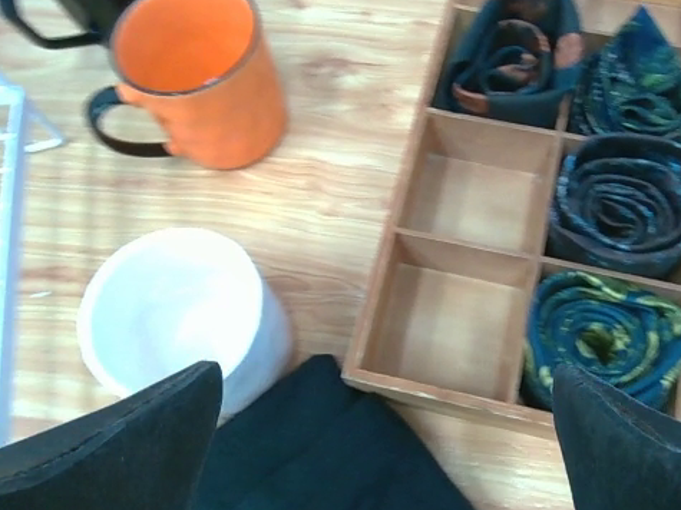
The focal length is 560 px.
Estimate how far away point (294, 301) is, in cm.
35.9
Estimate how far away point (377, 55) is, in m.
0.421
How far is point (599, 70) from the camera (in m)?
0.329
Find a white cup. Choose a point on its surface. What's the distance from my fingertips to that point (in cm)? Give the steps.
Where the fingertips would meet: pixel (384, 378), depth: about 14.9 cm
White cup: pixel (177, 315), depth: about 32.9 cm
Ahead = object depth - fingertip depth = 32.9 - 14.9 = 18.0 cm
Right of the fingertips: about -13.1 cm
Down from the fingertips: about -1.3 cm
Total distance = sqrt(ahead^2 + right^2 + down^2) = sqrt(18.0^2 + (-13.1)^2 + (-1.3)^2) = 22.3 cm
